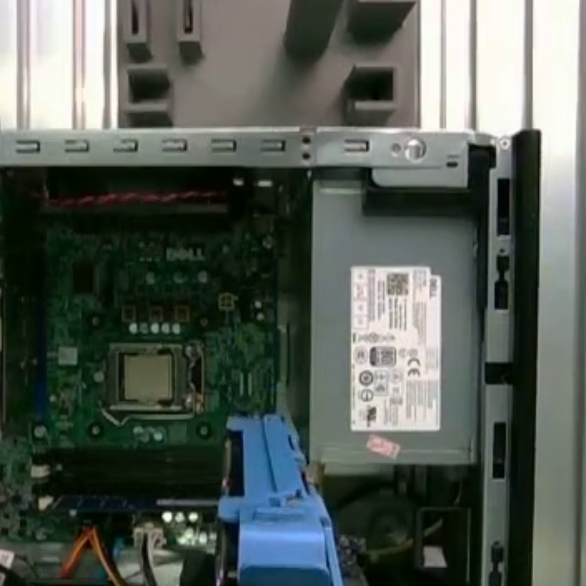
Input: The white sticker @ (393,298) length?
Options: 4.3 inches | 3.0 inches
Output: 3.0 inches
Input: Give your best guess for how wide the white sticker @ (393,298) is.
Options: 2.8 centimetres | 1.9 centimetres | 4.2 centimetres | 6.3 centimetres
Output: 4.2 centimetres
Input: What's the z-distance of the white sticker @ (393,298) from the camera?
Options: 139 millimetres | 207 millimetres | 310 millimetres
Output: 310 millimetres
